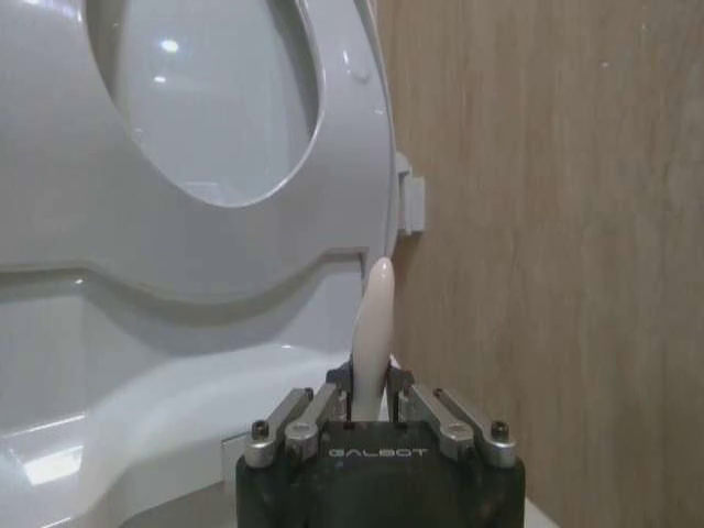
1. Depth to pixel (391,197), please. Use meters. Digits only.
0.406
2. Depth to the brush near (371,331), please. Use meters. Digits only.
0.181
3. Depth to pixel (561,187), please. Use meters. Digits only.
0.532
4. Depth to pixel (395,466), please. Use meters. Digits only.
0.115
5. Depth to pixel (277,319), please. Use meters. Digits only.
0.368
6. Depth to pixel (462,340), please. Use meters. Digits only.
0.683
